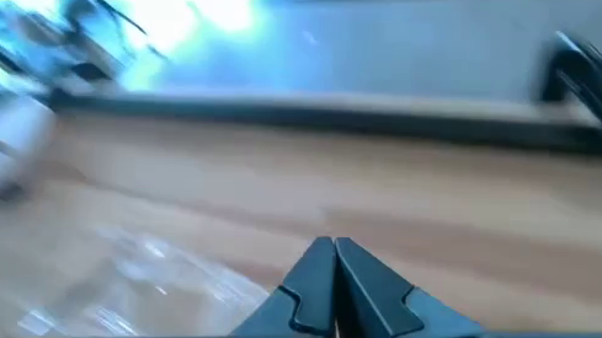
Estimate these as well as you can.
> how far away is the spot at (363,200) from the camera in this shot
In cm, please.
31.3 centimeters
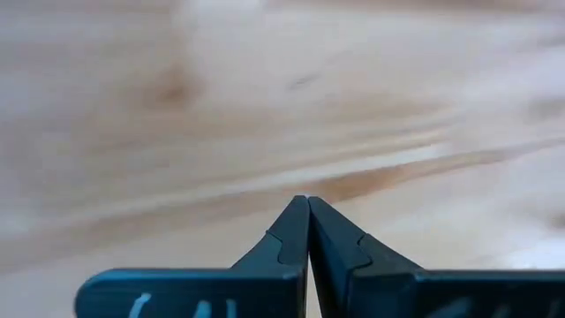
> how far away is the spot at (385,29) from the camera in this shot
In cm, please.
15.0 centimeters
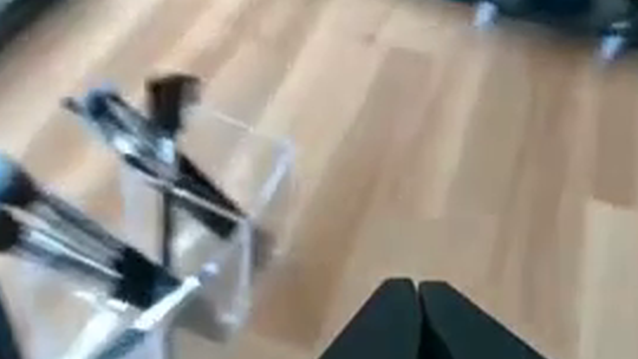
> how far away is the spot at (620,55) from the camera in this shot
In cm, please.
61.6 centimeters
